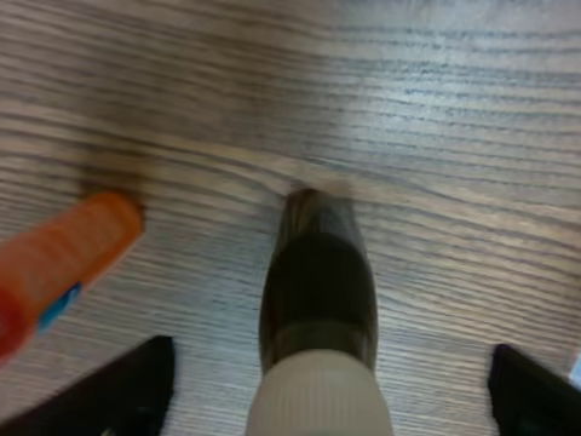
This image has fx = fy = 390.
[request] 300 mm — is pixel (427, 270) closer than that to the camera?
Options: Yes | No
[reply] Yes
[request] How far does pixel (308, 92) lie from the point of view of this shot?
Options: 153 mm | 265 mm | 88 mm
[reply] 153 mm
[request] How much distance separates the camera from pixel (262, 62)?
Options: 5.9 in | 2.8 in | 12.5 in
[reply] 5.9 in
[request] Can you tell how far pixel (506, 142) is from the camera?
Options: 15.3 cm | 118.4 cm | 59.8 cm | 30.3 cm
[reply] 15.3 cm
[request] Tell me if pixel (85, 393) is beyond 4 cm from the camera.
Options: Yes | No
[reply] Yes
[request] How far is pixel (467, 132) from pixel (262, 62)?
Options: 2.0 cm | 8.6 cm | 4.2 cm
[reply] 8.6 cm
